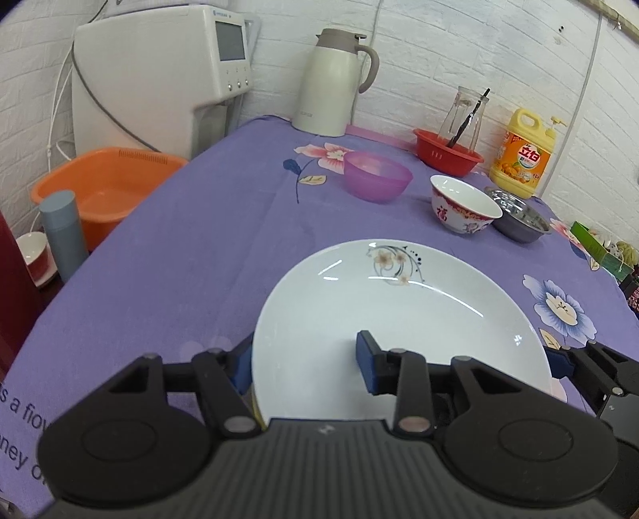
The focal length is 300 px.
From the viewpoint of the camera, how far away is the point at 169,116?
1.659ft

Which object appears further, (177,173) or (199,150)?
(199,150)

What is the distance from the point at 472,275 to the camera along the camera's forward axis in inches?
7.67

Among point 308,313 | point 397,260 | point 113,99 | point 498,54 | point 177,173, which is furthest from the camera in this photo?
point 498,54

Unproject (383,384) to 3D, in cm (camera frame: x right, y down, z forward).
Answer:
(2.0, 4.4, 10.3)

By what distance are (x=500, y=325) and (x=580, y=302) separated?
308 mm

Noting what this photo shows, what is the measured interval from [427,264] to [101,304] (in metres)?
0.24

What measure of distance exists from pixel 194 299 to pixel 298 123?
54.6 cm

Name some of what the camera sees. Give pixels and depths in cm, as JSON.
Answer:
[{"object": "white floral plate", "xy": [399, 319], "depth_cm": 18.6}, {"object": "purple tablecloth", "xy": [199, 247], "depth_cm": 24.5}]

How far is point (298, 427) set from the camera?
5.8cm

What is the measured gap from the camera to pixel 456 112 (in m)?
0.56

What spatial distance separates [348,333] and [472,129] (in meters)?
0.63

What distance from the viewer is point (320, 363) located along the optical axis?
0.15m

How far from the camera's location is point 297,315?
0.16 metres

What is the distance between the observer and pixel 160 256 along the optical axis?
224 mm

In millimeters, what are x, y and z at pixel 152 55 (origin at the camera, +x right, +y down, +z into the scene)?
(-363, -428, 412)

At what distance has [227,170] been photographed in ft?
1.23

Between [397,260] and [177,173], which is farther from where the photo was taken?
[177,173]
